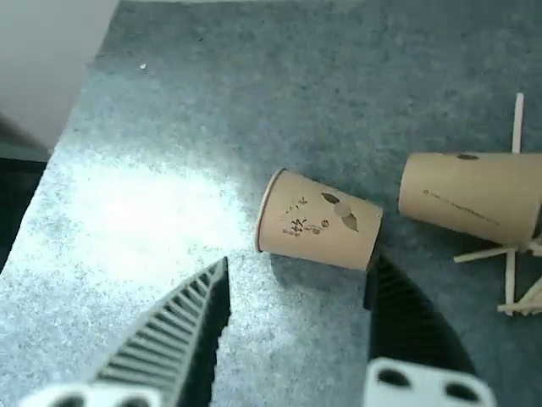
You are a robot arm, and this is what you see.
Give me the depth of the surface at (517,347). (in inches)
10.6 in
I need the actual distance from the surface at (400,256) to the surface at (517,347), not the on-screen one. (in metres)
0.097 m
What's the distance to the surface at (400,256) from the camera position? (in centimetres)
30.1 cm
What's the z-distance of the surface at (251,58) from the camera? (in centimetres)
38.0 cm
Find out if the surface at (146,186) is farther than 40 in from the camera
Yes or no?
no
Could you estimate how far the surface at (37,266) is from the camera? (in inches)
14.9 in
